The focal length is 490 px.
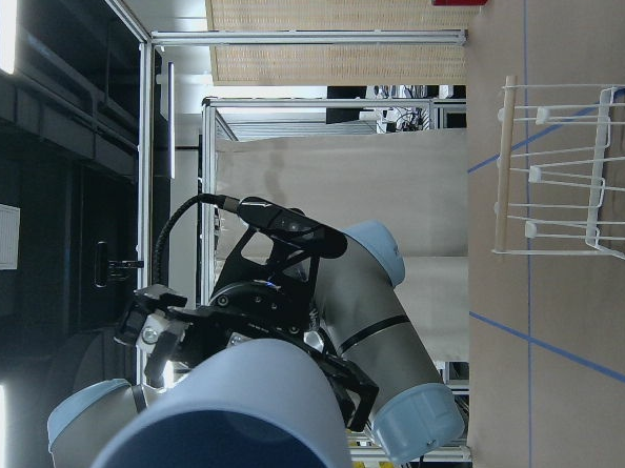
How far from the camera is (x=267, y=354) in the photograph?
18.5 cm

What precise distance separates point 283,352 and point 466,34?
1.411 metres

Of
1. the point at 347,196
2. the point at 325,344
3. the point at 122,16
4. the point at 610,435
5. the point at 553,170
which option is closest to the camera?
the point at 325,344

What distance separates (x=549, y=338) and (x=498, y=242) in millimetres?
322

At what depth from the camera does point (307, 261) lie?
0.425 metres

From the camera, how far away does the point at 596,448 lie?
0.708 metres

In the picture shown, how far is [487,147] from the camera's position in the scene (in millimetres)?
1222

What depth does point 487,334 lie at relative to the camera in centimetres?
115.1

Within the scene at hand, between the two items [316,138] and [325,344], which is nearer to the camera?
[325,344]

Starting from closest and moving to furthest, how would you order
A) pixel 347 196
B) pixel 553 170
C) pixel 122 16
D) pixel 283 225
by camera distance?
pixel 283 225 < pixel 553 170 < pixel 122 16 < pixel 347 196

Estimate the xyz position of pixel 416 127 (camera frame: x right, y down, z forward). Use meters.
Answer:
(0.467, -0.479, 2.192)

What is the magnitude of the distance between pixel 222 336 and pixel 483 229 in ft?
3.435

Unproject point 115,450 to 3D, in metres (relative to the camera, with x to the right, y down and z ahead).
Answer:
(-0.056, 0.062, 0.138)

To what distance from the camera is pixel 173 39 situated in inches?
54.50

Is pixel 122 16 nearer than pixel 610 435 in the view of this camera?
No

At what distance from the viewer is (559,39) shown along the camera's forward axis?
0.854 metres

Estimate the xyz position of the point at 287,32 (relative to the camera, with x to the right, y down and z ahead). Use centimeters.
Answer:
(-7.1, -57.9, 139.0)

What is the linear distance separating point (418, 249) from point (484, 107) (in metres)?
0.778

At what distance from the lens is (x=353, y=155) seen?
196.9cm

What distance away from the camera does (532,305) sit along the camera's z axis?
0.918m

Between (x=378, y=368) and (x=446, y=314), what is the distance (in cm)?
147.6

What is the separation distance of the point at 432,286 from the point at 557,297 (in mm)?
1013

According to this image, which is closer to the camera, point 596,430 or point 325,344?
point 325,344
